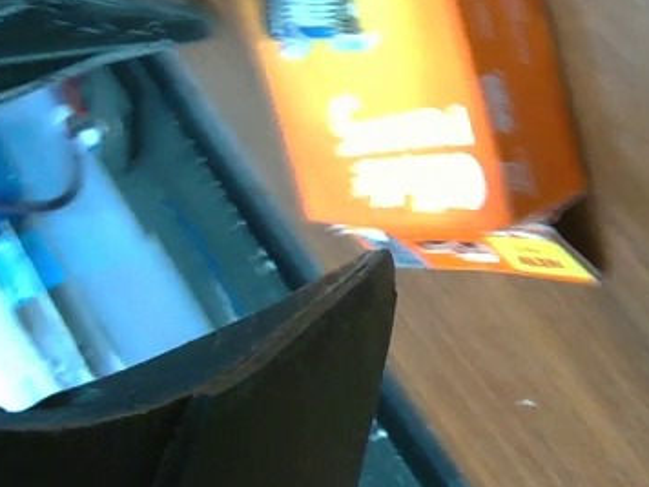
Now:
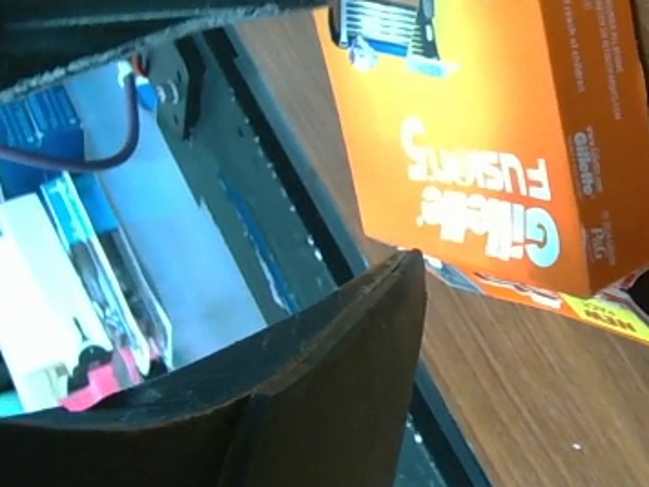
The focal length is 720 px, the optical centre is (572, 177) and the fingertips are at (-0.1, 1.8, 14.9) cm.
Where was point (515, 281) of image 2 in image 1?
[452, 240]
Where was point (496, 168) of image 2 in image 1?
[420, 125]
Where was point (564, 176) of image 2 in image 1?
[479, 116]
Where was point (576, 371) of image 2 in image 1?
[519, 326]
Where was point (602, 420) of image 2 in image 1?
[547, 369]
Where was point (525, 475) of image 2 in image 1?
[486, 444]
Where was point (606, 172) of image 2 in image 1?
[518, 111]
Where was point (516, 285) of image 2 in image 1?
[454, 247]
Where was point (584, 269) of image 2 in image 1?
[505, 200]
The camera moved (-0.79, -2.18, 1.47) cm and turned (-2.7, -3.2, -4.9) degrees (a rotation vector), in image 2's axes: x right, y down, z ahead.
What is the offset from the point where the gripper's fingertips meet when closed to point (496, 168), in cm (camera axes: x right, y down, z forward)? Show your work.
Same point in image 1: (420, 125)
Lens distortion: small
Corrected for the turn = (420, 125) rotated by (2.7, 3.2, 4.9) degrees = (467, 80)
Disparity in y = 80 - 168 = -88 px
Pixels from centre = 80 - 177 = -97 px
Depth = (focal length * move down - pixels from centre * move ahead) / disparity = (720 * (-2.18) - (-97) * 1.47) / (-88) = (-1569.6 - (-142.59)) / (-88) = -1427.01 / (-88) = 16.2 cm
Right of the camera = (x - centre x) * depth / focal length = (496 - 572) * 16.2 / 720 = -1.7 cm
Down from the camera = (y - centre y) * depth / focal length = (168 - 177) * 16.2 / 720 = -0.2 cm
Offset = (right, down, depth) - fingertips = (-1.7, -0.2, 16.2) - (-0.1, 1.8, 14.9) = (-1.6, -2.0, 1.3) cm
Between the fingers? no
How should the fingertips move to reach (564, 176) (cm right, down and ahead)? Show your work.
Same point in image 1: (479, 116)
Lens distortion: small
Corrected for the turn = (479, 116) rotated by (2.7, 3.2, 4.9) degrees = (526, 76)
Disparity in y = 76 - 176 = -100 px
Pixels from centre = 76 - 177 = -101 px
Depth = (focal length * move down - pixels from centre * move ahead) / disparity = (720 * (-2.18) - (-101) * 1.47) / (-100) = (-1569.6 - (-148.47)) / (-100) = -1421.13 / (-100) = 14.2 cm
Right of the camera = (x - centre x) * depth / focal length = (564 - 572) * 14.2 / 720 = -0.2 cm
Down from the camera = (y - centre y) * depth / focal length = (176 - 177) * 14.2 / 720 = 0.0 cm
Offset = (right, down, depth) - fingertips = (-0.2, 0.0, 14.2) - (-0.1, 1.8, 14.9) = (-0.1, -1.8, -0.7) cm
Between the fingers? maybe
